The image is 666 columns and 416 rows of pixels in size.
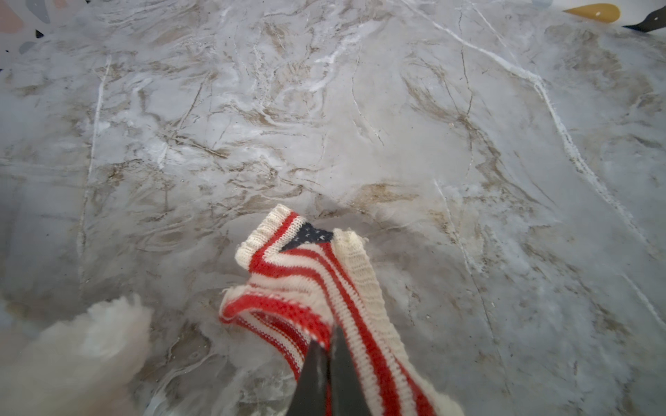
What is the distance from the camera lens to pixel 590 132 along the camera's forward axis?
0.23m

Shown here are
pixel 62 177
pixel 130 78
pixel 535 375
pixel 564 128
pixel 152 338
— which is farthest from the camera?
pixel 130 78

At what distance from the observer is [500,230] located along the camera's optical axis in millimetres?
211

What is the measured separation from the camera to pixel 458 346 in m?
0.18

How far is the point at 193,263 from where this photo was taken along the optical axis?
0.23 m

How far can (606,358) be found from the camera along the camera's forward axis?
172 mm

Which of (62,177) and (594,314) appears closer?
(594,314)

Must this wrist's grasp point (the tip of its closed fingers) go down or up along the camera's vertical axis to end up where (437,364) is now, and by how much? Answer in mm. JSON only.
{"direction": "down", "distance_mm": 64}

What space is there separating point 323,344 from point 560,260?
22.9 centimetres

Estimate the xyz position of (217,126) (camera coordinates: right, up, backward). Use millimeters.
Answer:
(-134, 90, -286)

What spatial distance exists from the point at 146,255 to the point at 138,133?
154 mm

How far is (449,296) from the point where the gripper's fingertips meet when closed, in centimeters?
14.6

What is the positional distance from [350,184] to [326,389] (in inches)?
7.42

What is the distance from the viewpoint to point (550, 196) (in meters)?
0.22

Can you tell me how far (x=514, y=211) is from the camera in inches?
8.48

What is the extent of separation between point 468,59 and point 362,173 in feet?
0.64

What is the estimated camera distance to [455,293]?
19.7cm

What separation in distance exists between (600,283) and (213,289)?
32.8 cm

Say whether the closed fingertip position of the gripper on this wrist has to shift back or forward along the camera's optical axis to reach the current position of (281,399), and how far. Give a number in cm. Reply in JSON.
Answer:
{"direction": "forward", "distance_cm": 8.8}

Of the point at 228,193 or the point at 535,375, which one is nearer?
the point at 535,375

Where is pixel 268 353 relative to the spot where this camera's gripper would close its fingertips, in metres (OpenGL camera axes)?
(-0.048, -0.065, -0.101)

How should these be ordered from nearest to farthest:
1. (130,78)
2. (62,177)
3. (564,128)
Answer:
1. (564,128)
2. (62,177)
3. (130,78)

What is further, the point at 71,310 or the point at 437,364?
the point at 71,310

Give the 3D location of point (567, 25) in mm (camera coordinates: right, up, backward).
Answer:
(295, 207, -288)

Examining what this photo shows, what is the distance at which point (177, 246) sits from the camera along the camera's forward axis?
0.24 meters

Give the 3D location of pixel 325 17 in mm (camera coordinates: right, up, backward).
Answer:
(-3, 254, -337)

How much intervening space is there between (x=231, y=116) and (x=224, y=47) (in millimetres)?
122
